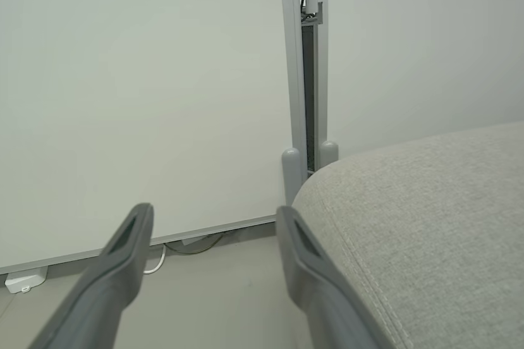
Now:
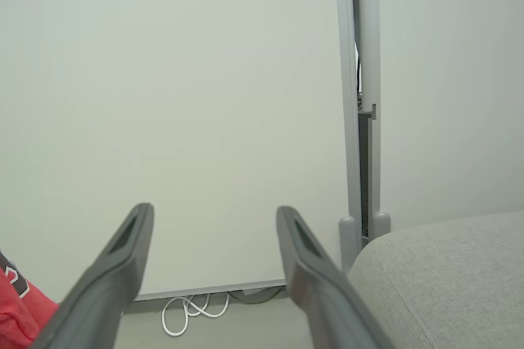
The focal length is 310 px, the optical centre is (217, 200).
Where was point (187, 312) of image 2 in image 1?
hidden
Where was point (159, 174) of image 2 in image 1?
[55, 108]
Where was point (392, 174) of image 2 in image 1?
[341, 95]
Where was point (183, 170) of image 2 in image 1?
[86, 100]
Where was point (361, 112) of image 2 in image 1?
[305, 20]
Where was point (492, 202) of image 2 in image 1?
[447, 125]
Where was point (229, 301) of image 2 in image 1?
[165, 254]
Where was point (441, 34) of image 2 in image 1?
out of view
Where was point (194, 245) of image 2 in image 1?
[115, 195]
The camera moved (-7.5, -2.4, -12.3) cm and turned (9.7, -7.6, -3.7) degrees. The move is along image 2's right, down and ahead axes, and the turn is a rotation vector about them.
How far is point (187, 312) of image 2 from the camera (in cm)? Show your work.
Same point in image 1: hidden, so can't triangulate
Depth by eye ≈ 91.0 cm
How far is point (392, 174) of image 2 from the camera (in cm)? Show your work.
Same point in image 1: (341, 95)
Lens distortion: small
With the camera's turn undone = (341, 95) rotated by (-9.7, 7.6, 3.7) degrees = (391, 156)
Shift in y = 156 - 174 = -18 px
Pixels from centre = 156 - 200 = -44 px
Depth = (focal length · move down - pixels from centre · move ahead) / shift = (310 · (-2.4) - (-44) · (-12.3)) / (-18) = (-744 - 541.2) / (-18) = -1285.2 / (-18) = 71.4 cm
